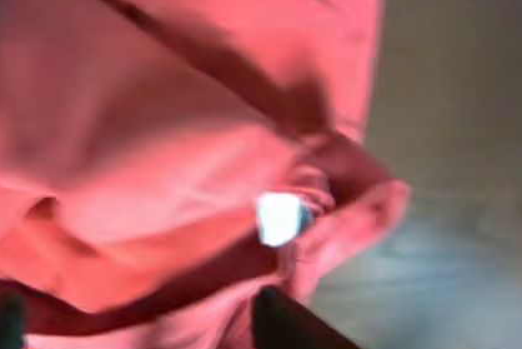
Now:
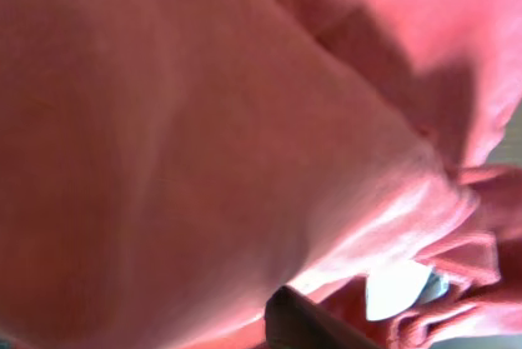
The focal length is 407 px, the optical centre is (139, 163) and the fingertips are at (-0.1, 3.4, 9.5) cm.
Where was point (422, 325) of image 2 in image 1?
[302, 243]
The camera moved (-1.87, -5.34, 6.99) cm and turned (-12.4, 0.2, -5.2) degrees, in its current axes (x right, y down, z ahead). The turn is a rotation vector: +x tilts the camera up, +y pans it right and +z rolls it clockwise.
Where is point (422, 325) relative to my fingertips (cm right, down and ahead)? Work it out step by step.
Same point in image 1: (302, 243)
Lens distortion: small
Without the rotation = (302, 243) rotated by (12.4, -0.2, 5.2) degrees = (293, 168)
Disparity in y = 168 - 325 = -157 px
Pixels from centre = 168 - 163 = 5 px
Depth = (focal length × move down - pixels from centre × move ahead) / disparity = (407 × (-5.34) - 5 × 6.99) / (-157) = (-2173.38 - 34.95) / (-157) = -2208.33 / (-157) = 14.1 cm
Right of the camera ≈ 10.0 cm
Down from the camera ≈ 5.7 cm
From the fingertips = (right, down, depth) - fingertips = (10.0, 5.7, 14.1) - (-0.1, 3.4, 9.5) = (10.1, 2.3, 4.6) cm
Between the fingers? no
